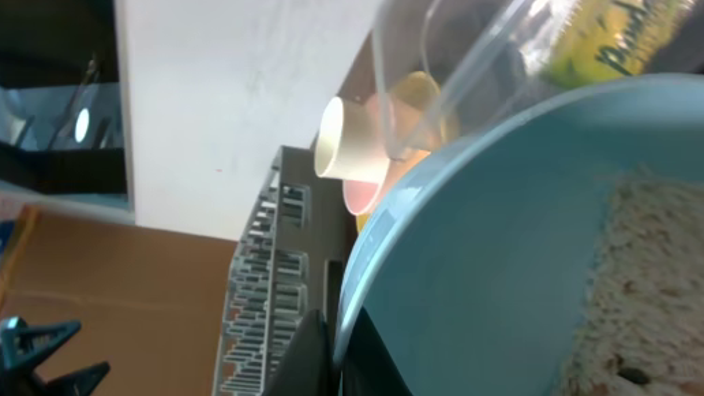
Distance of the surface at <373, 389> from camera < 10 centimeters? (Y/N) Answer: Y
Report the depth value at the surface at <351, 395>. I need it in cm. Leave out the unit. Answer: 6.6
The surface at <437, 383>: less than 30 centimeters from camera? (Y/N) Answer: Y
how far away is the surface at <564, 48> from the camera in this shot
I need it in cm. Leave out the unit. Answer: 21.7
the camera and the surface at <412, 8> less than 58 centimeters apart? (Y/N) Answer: Y
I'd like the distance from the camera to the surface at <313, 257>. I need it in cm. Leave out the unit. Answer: 53.6
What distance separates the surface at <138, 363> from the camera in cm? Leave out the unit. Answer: 103.4
